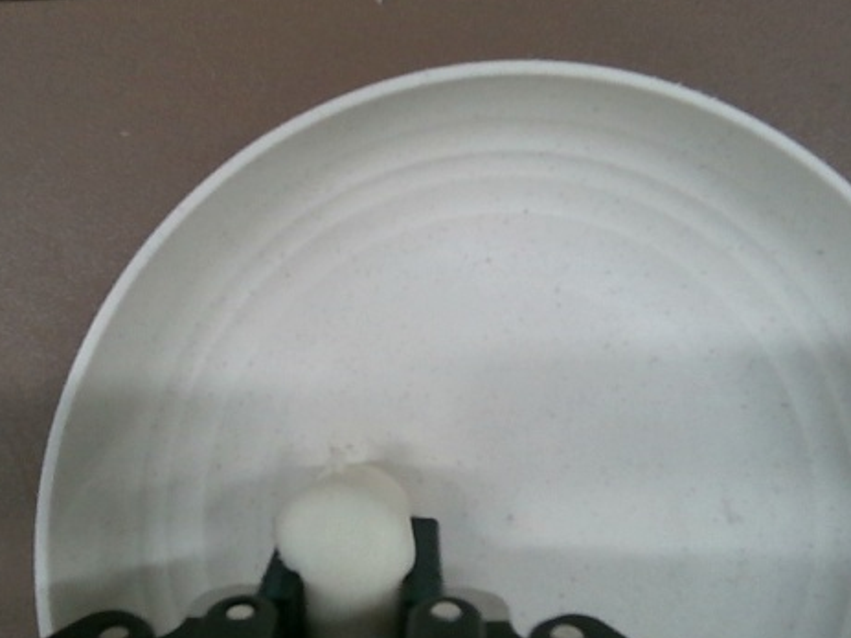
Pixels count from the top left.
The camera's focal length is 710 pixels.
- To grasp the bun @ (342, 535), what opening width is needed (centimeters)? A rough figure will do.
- It measures about 2 centimeters.
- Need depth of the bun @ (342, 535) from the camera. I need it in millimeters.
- I'd estimate 130 millimeters.
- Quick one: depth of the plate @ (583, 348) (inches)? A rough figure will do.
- Somewhere near 6 inches.
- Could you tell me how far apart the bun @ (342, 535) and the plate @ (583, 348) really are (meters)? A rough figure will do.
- ~0.07 meters
